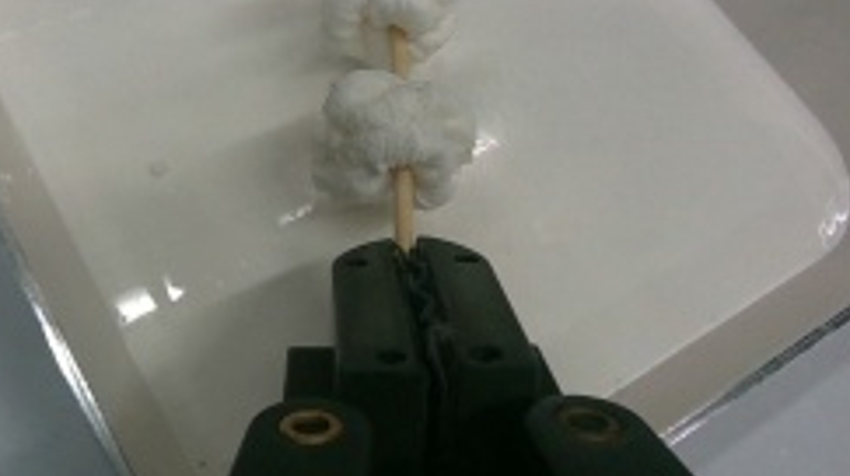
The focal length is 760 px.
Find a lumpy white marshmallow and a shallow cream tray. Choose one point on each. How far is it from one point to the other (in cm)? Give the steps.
Lumpy white marshmallow: pixel (400, 124), depth ≈ 9.3 cm
Shallow cream tray: pixel (715, 183), depth ≈ 13.9 cm
Offset in the image plane ≈ 6.2 cm
Depth offset = 13.9 - 9.3 = 4.6 cm
Straight-line distance = sqrt(offset in the image plane^2 + depth offset^2) = sqrt(6.2^2 + 4.6^2) = 7.7 cm
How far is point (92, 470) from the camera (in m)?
0.109
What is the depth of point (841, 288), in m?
0.135
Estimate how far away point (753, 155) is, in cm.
14.2
